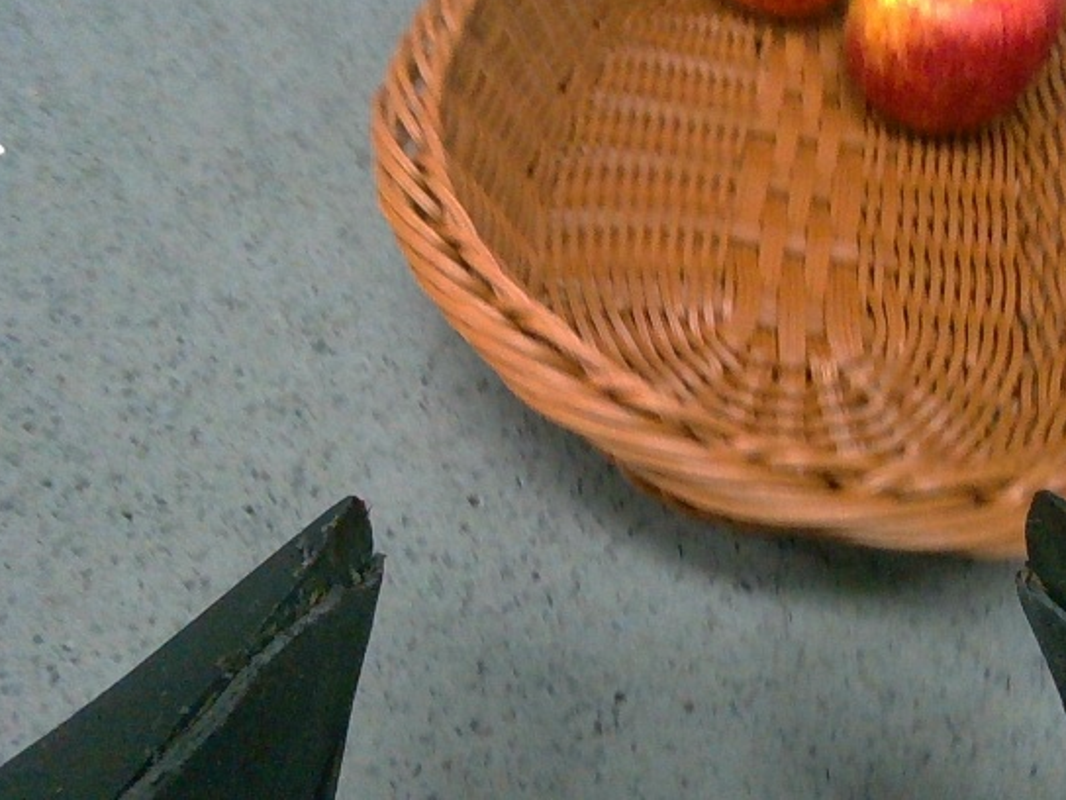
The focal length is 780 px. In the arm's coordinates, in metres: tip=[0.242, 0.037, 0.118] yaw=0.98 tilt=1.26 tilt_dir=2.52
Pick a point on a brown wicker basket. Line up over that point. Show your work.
Brown wicker basket: at (822, 320)
Where the gripper would land: (599, 729)
Gap right in the image: about 0.062 m
Gap up in the image: about 0.110 m
Image right, in the arm's axes = (cos(yaw), sin(yaw)) = (cos(0.98), sin(0.98)) = (0.557, 0.830)
Image up, in the arm's axes = (-sin(yaw), cos(yaw)) = (-0.830, 0.557)
Move = gap right * image right + gap up * image up = 0.062 * (0.557, 0.830) + 0.110 * (-0.830, 0.557) = (-0.057, 0.113) m
Goal = tip + move = (0.242, 0.037) + (-0.057, 0.113) = (0.185, 0.150) m
Length of the move = sqrt((-0.057)^2 + 0.113^2) = 0.127 m
Lined up already (within 0.02 m)? 0.127 >= 0.02, so no
